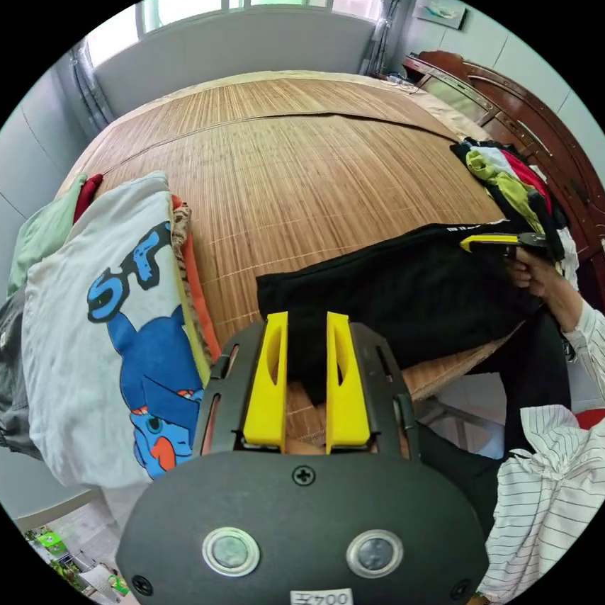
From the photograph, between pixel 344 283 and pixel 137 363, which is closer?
pixel 137 363

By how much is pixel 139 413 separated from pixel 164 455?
53 mm

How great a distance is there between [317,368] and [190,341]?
17.3cm

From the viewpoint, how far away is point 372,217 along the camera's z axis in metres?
0.41

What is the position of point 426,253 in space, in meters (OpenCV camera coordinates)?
(0.258, -0.106, 0.367)

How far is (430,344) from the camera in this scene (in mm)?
312

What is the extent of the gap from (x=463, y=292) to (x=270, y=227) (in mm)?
417

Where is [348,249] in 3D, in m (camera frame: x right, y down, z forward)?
(0.088, -0.102, 0.370)

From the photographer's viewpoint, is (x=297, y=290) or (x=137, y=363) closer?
(x=137, y=363)

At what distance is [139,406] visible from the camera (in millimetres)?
152

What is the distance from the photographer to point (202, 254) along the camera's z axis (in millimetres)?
342

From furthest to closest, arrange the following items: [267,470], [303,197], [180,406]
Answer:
[303,197] → [180,406] → [267,470]

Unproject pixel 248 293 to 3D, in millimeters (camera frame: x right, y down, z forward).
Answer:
(-90, -15, 324)

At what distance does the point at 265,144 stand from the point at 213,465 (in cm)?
65.5

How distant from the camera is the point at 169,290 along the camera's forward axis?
0.622ft

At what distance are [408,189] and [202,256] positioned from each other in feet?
1.75

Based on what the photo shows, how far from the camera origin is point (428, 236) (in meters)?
0.37

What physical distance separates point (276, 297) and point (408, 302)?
0.780ft

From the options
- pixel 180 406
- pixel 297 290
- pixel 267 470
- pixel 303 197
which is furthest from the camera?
pixel 303 197

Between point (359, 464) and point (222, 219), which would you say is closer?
point (359, 464)

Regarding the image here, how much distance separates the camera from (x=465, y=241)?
1.213ft

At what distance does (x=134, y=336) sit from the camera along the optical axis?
0.17 metres

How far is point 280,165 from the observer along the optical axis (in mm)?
435
